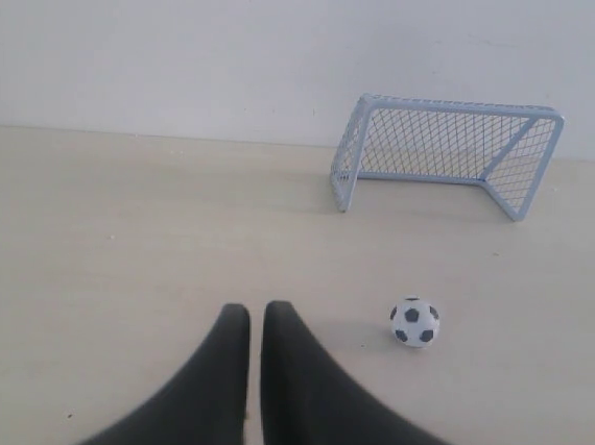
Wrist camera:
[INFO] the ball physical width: 3.4 centimeters
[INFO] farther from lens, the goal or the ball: the goal
